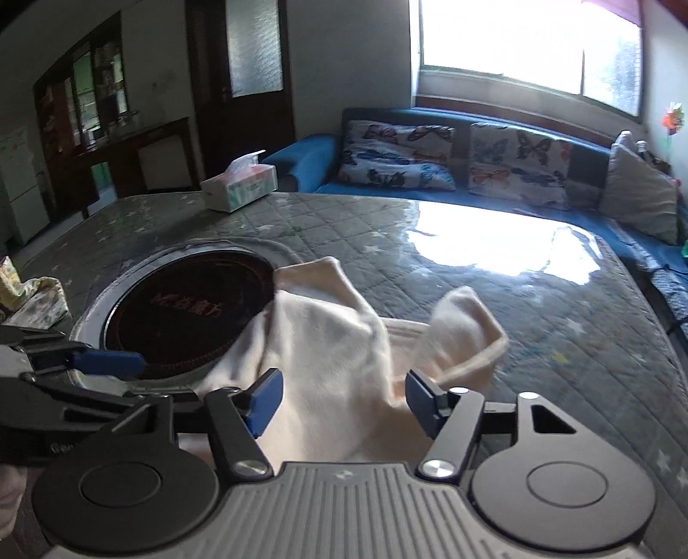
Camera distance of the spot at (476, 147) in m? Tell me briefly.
1.514 m, roughly.

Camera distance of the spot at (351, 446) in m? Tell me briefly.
0.175 m, roughly.

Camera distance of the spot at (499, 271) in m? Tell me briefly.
0.368 m, roughly.

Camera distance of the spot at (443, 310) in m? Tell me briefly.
0.274 m, roughly.

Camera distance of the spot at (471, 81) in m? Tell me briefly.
1.882 m, roughly.

